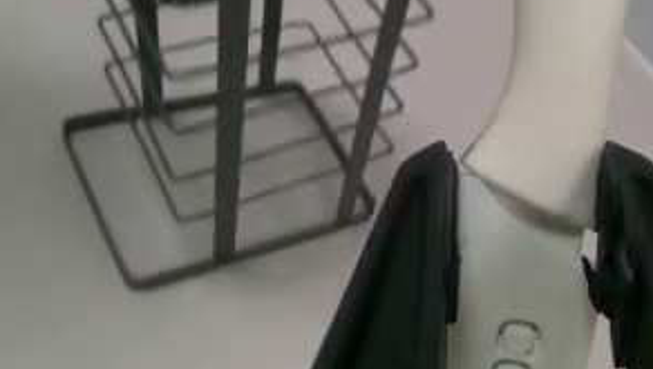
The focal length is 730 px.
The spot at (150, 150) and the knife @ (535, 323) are 14.3 inches apart.
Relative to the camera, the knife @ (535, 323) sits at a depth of 4.5 inches.
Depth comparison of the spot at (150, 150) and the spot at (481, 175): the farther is the spot at (150, 150).
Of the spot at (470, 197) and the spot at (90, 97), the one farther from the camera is the spot at (90, 97).
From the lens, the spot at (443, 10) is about 23.2 inches away.
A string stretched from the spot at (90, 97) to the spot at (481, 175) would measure 15.6 inches.
